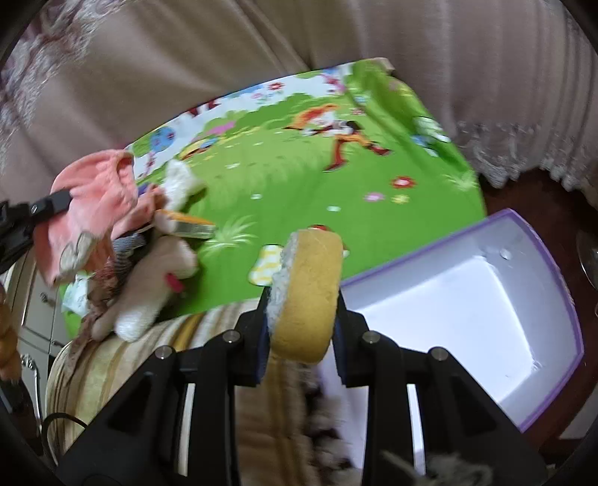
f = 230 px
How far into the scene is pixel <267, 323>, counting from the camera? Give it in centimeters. 9.4 centimeters
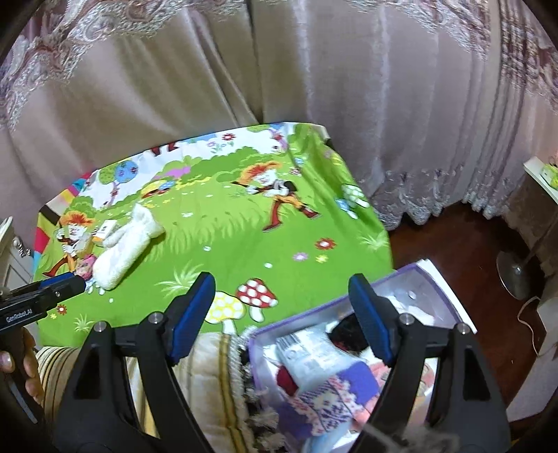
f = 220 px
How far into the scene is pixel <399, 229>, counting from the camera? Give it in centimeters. 114.7 centimeters
